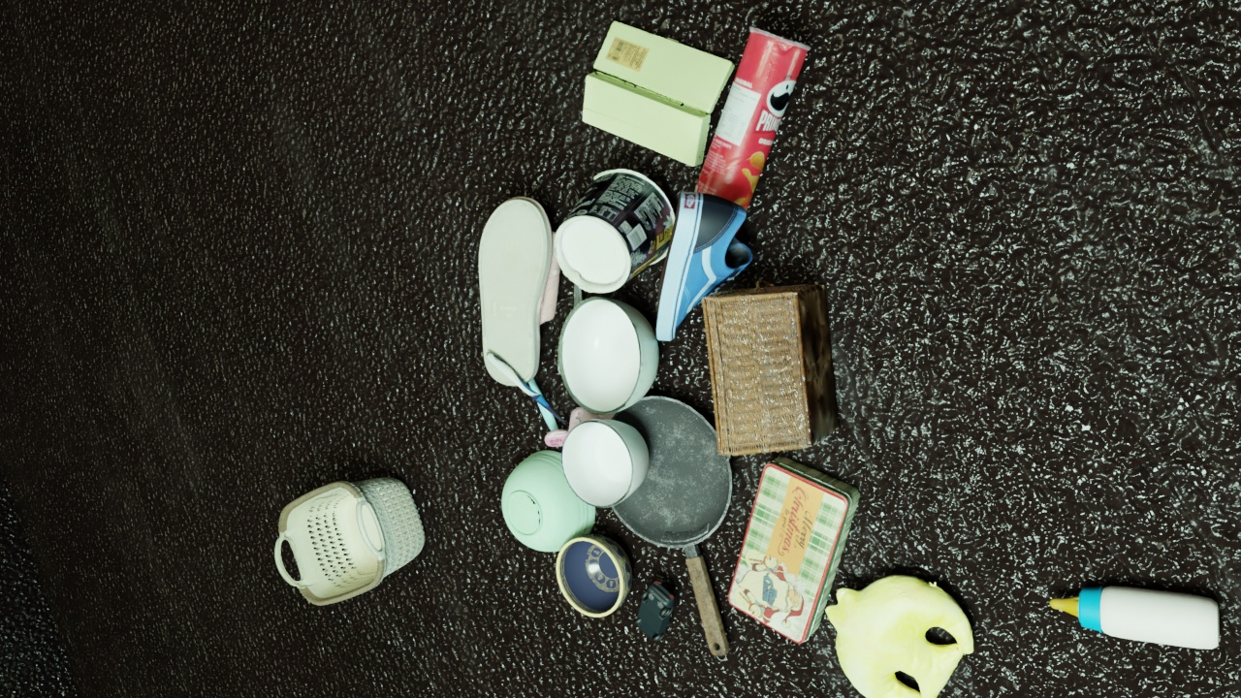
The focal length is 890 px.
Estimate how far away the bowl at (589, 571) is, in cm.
124.6
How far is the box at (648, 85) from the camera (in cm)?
111.6
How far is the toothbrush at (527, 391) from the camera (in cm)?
126.2
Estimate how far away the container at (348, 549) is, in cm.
148.0
